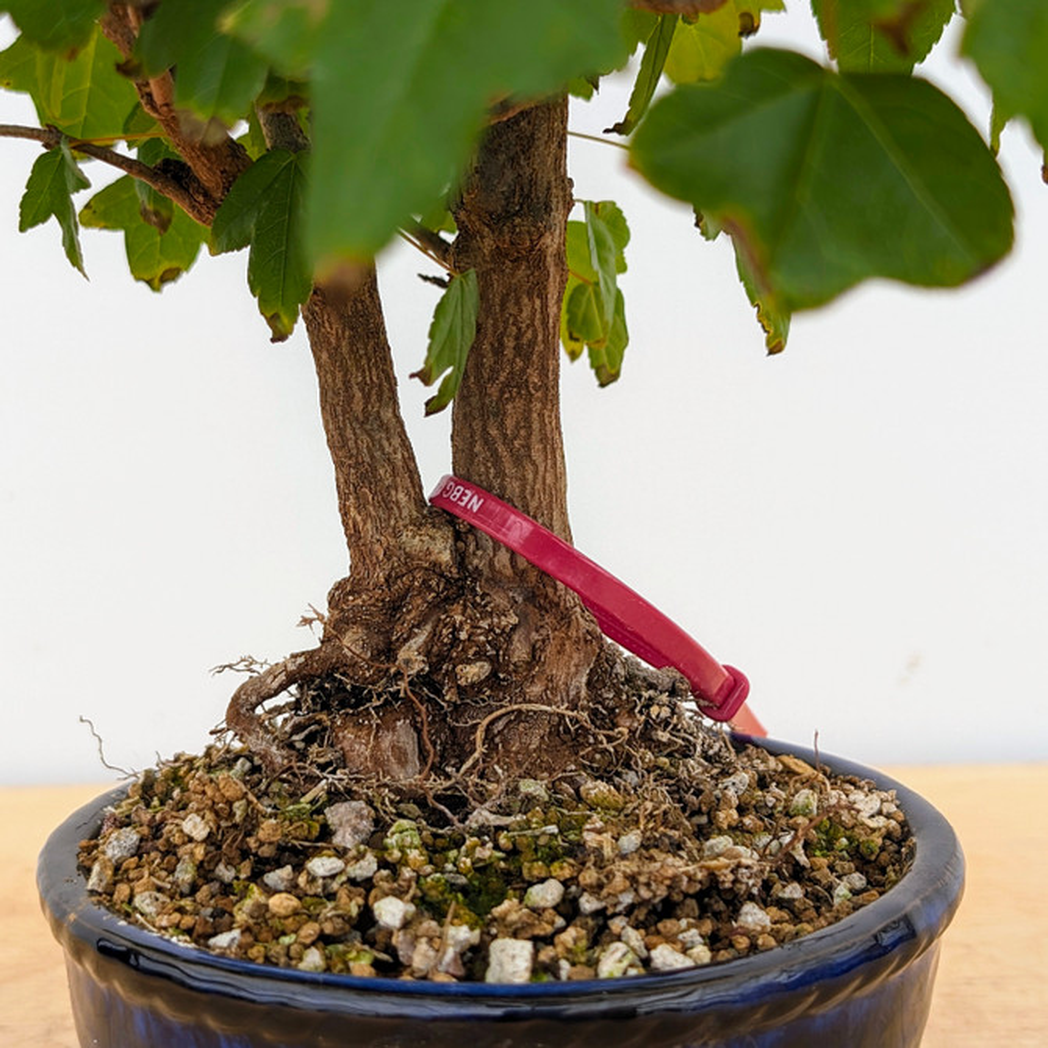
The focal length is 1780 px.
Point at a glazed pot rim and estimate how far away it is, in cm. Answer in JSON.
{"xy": [676, 989], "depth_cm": 29.1}
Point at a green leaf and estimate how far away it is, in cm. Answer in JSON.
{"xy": [829, 175], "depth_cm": 23.3}
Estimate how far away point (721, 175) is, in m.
0.23
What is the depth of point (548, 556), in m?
0.37
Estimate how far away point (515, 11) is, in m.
0.21
